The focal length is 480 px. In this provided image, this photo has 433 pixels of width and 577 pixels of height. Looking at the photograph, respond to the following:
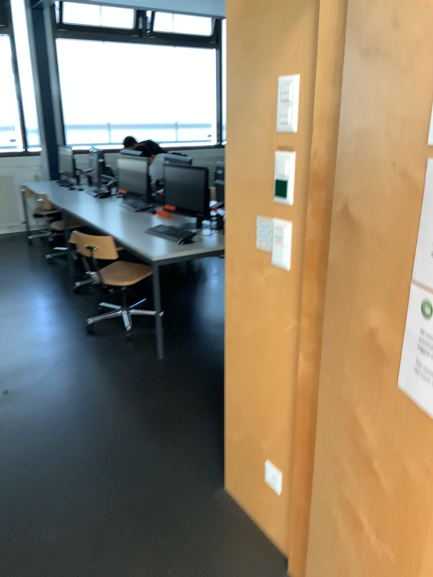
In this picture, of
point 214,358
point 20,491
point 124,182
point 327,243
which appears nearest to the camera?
point 327,243

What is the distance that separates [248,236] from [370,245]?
0.63 meters

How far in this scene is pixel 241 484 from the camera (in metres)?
1.89

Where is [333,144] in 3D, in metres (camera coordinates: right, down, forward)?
(0.28, -0.32, 1.13)

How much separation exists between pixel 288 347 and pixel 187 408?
4.64ft

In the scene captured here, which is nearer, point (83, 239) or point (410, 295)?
point (410, 295)

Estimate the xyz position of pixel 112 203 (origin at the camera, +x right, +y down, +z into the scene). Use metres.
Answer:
(-1.03, -0.79, 4.83)

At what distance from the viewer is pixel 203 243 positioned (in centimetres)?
335

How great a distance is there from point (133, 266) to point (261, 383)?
7.19 ft

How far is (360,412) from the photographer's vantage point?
3.45 ft

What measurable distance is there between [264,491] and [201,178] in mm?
2461

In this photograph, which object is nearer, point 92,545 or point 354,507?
point 354,507

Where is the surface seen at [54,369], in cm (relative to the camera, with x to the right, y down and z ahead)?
(-106, 57, 316)

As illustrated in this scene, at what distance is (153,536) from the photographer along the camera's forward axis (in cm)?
188

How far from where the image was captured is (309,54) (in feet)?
3.96

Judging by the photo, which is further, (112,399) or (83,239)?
(83,239)

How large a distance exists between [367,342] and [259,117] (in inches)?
29.8

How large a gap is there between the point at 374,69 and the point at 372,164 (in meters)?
0.18

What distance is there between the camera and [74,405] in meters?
2.76

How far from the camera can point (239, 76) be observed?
1.47m

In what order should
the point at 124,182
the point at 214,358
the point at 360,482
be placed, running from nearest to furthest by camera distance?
the point at 360,482
the point at 214,358
the point at 124,182

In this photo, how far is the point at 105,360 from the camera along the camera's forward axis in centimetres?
328

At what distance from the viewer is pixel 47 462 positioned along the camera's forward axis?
230cm
